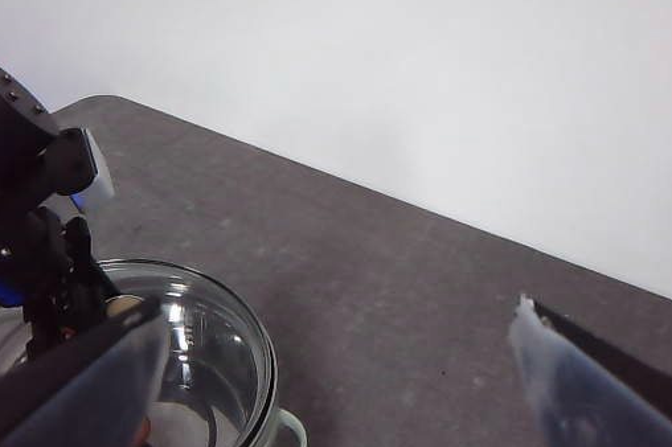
whats the distance to the pot at (259,443) from the gripper fingers
Give it in mm.
Answer: Roughly 366 mm.
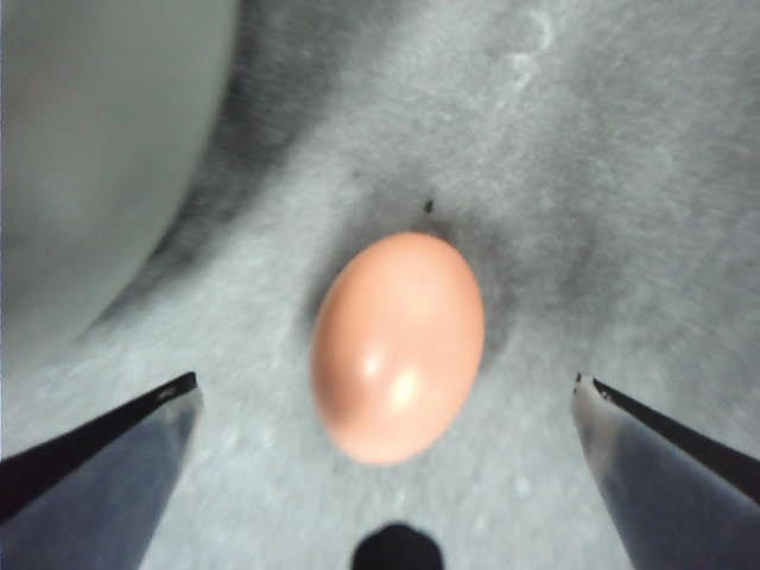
whats the distance to the egg at (399,348) from the gripper fingers
Give it in mm.
Answer: Roughly 11 mm.
